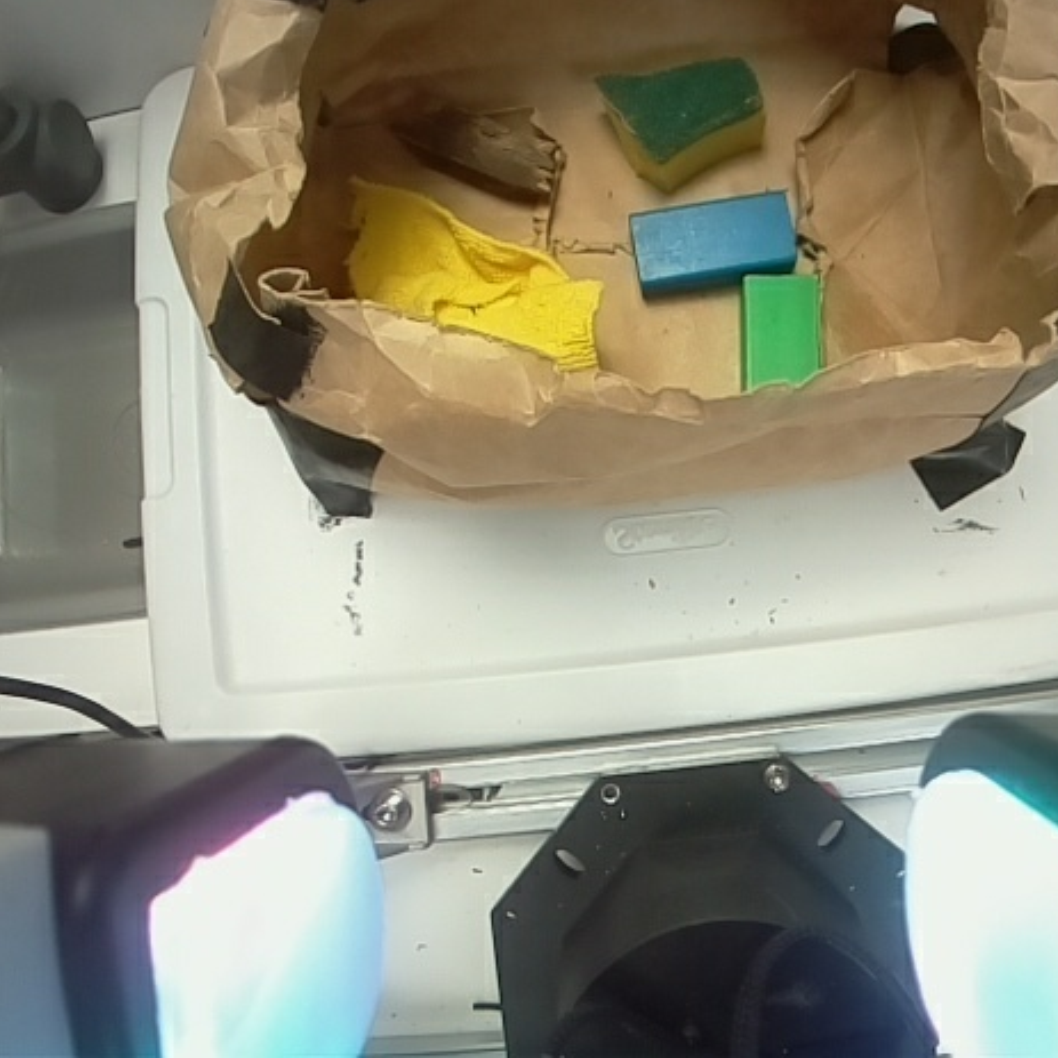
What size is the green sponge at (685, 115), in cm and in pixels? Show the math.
Actual size ≈ 5.5 cm
Edges: (619, 139), (759, 90)
Apparent size = √((759 - 619)² + (139 - 90)²) = 148 px
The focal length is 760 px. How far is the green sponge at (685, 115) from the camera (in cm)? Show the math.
Depth = focal length × actual size / apparent size = 760 × 5.5 / 148 = 28.2 cm
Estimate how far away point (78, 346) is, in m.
0.32
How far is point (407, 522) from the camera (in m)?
0.29
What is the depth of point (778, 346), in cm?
28.2
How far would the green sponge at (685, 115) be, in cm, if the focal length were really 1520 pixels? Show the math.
Depth = focal length × actual size / apparent size = 1520 × 5.5 / 148 = 56.5 cm
